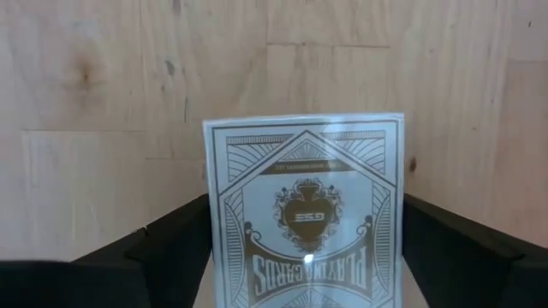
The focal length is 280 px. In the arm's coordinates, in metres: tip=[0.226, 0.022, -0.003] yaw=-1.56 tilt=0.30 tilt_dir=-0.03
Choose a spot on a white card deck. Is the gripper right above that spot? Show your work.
White card deck: at (306, 223)
Where the gripper would land: (302, 203)
Error right in the image ≈ -0.001 m
Error up in the image ≈ -0.003 m
Image right, in the arm's axes = (cos(yaw), sin(yaw)) = (cos(-1.56), sin(-1.56)) = (0.011, -1.000)
Image up, in the arm's axes = (-sin(yaw), cos(yaw)) = (1.000, 0.011)
Move = error right × image right + error up × image up = -0.001 × (0.011, -1.000) + (-0.003) × (1.000, 0.011) = (-0.003, 0.001) m
Target = tip + move = (0.226, 0.022) + (-0.003, 0.001) = (0.223, 0.023) m
Distance to move = √((-0.003)² + 0.001²) = 0.003 m
Lined up (within 0.02 m)? 0.003 < 0.02, so yes
